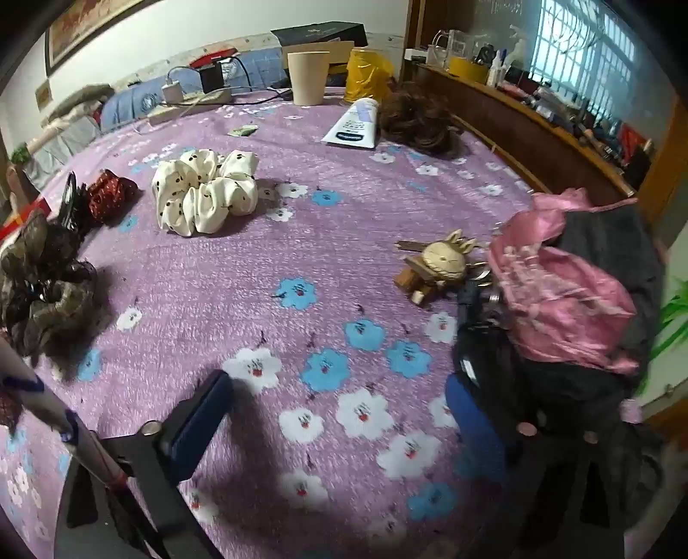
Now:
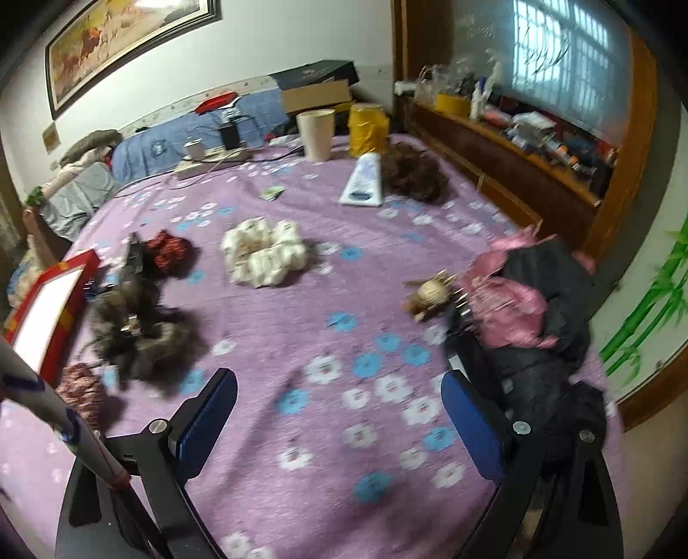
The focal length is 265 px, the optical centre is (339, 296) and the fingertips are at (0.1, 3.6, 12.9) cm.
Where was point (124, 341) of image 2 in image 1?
[21, 305]
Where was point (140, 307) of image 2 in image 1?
[43, 261]
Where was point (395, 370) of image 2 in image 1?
[373, 382]
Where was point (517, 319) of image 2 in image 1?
[584, 320]
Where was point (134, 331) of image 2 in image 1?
[34, 292]
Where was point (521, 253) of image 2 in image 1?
[582, 218]
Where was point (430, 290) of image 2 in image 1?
[442, 255]
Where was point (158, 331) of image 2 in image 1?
[59, 292]
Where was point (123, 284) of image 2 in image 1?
[31, 231]
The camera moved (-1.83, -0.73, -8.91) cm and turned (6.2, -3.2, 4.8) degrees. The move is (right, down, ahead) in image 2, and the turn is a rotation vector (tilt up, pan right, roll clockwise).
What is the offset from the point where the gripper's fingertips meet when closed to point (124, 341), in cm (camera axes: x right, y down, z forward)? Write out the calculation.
Match in image 1: (21, 305)
Lens distortion: too large to triangulate
Estimated depth ≈ 17.1 cm
Right of the camera ≈ -18.7 cm
Down from the camera ≈ 3.9 cm
From the fingertips = (right, down, depth) − fingertips = (-18.7, 3.9, 17.1) − (0.1, 3.6, 12.9) = (-18.8, 0.3, 4.2) cm
Would closing now pinch that exact spot? no
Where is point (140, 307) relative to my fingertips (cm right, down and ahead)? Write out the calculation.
Match in image 1: (43, 261)
Lens distortion: too large to triangulate
Estimated depth ≈ 19.7 cm
Right of the camera ≈ -18.7 cm
Down from the camera ≈ 1.0 cm
From the fingertips = (right, down, depth) − fingertips = (-18.7, 1.0, 19.7) − (0.1, 3.6, 12.9) = (-18.8, -2.6, 6.8) cm
Would closing now pinch that exact spot? no
